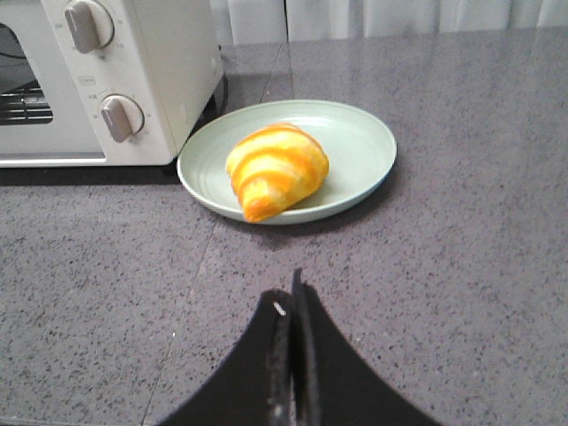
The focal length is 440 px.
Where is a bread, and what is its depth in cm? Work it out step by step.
Position in the image: (279, 164)
Edge pixels: (234, 191), (318, 143)
Size in the image = sqrt((318 - 234)^2 + (191 - 143)^2) = 97 px
Real size ≈ 7.6 cm
Distance = focal length * real size / size in the image = 440 * 7.6 / 97 = 34.5 cm
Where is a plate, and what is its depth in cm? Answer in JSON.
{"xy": [358, 142], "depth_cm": 42.3}
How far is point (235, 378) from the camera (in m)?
0.074
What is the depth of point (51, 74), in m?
0.357
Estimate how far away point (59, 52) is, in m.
0.342
